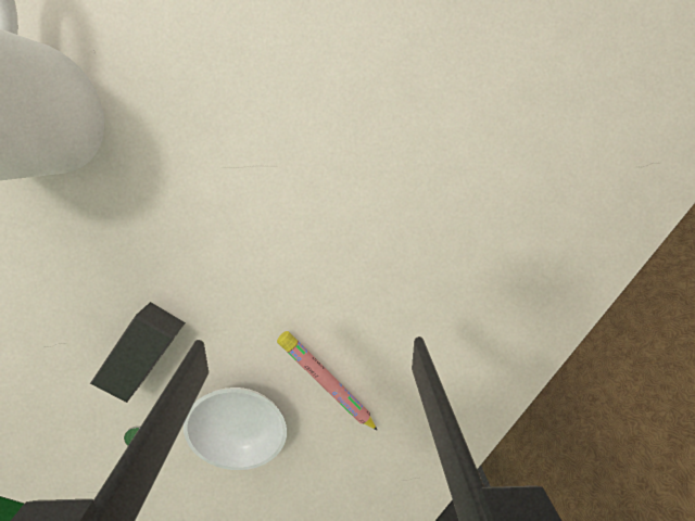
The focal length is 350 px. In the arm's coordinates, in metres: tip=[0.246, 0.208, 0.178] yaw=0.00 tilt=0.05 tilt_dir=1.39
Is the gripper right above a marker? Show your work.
Marker: at (325, 379)
Going straight down, the gripper lands at: (319, 262)
Gap right in the image ≈ 0.003 m
Gap up in the image ≈ -0.089 m
Image right, in the arm's axes = (cos(yaw), sin(yaw)) = (cos(0.00), sin(0.00)) = (1.000, 0.000)
Image up, in the arm's axes = (-sin(yaw), cos(yaw)) = (0.000, 1.000)
Move = gap right × image right + gap up × image up = 0.003 × (1.000, 0.000) + (-0.089) × (0.000, 1.000) = (0.003, -0.089) m
New position = tip + move = (0.246, 0.208) + (0.003, -0.089) = (0.249, 0.119) m
Distance to move = √(0.003² + (-0.089)²) = 0.089 m
Lined up (within 0.02 m)? 0.089 ≥ 0.02, so no
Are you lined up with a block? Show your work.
Block: at (137, 352)
Going straight down, the gripper lands at: (319, 262)
Gap right in the image ≈ -0.124 m
Gap up in the image ≈ -0.055 m
Image right, in the arm's axes = (cos(yaw), sin(yaw)) = (cos(0.00), sin(0.00)) = (1.000, 0.000)
Image up, in the arm's axes = (-sin(yaw), cos(yaw)) = (0.000, 1.000)
Move = gap right × image right + gap up × image up = -0.124 × (1.000, 0.000) + (-0.055) × (0.000, 1.000) = (-0.124, -0.055) m
New position = tip + move = (0.246, 0.208) + (-0.124, -0.055) = (0.122, 0.153) m
Distance to move = √((-0.124)² + (-0.055)²) = 0.136 m
Lined up (within 0.02 m)? 0.136 ≥ 0.02, so no
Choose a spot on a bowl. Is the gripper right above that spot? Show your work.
Bowl: at (235, 429)
Going straight down, the gripper lands at: (319, 262)
Gap right in the image ≈ -0.072 m
Gap up in the image ≈ -0.141 m
Image right, in the arm's axes = (cos(yaw), sin(yaw)) = (cos(0.00), sin(0.00)) = (1.000, 0.000)
Image up, in the arm's axes = (-sin(yaw), cos(yaw)) = (0.000, 1.000)
Move = gap right × image right + gap up × image up = -0.072 × (1.000, 0.000) + (-0.141) × (0.000, 1.000) = (-0.072, -0.141) m
New position = tip + move = (0.246, 0.208) + (-0.072, -0.141) = (0.174, 0.067) m
Distance to move = √((-0.072)² + (-0.141)²) = 0.158 m
Lined up (within 0.02 m)? 0.158 ≥ 0.02, so no
